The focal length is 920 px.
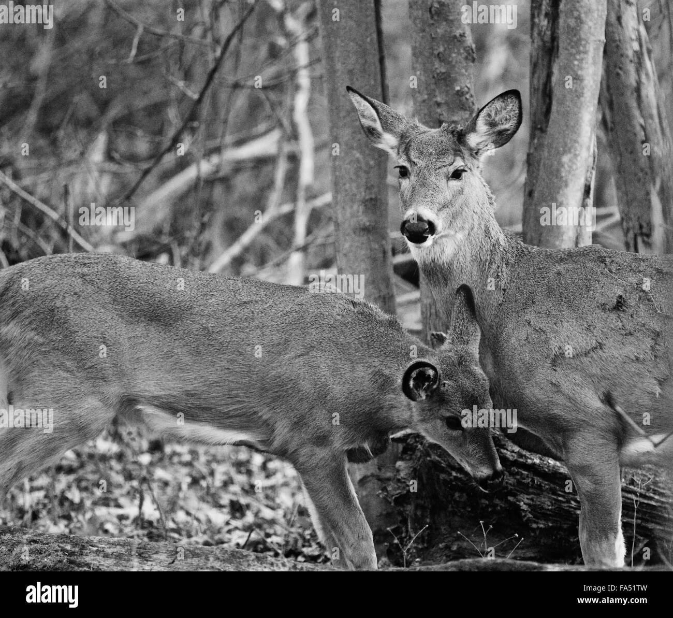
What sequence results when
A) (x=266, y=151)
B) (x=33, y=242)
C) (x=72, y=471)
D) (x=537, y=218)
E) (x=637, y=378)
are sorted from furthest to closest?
(x=266, y=151) → (x=33, y=242) → (x=72, y=471) → (x=537, y=218) → (x=637, y=378)

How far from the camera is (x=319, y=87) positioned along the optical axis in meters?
21.9

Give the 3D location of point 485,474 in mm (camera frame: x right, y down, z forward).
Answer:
(1252, 1389, 7762)

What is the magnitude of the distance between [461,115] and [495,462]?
3643mm

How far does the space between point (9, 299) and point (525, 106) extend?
17006 millimetres

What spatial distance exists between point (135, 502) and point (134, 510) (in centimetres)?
25

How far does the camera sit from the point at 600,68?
9172mm

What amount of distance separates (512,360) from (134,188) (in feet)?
25.4

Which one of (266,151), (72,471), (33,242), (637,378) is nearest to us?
(637,378)

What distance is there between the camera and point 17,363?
7.84 m

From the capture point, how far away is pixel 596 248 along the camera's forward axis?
27.1 feet

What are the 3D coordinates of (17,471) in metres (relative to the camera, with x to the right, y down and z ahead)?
(-2.61, 1.33, 7.55)

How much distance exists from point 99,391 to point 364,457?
2.46 m

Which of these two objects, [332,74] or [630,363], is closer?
[630,363]

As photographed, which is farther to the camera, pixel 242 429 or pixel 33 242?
pixel 33 242

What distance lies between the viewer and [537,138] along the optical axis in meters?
9.59

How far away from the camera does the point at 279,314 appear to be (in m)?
8.46

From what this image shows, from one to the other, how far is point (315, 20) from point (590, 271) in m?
12.2

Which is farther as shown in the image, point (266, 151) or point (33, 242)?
point (266, 151)

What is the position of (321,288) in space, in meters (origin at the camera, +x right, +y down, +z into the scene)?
(-0.15, -0.20, 8.84)

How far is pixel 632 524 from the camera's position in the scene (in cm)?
846

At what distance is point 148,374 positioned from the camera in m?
8.10

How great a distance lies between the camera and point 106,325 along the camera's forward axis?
26.2 ft
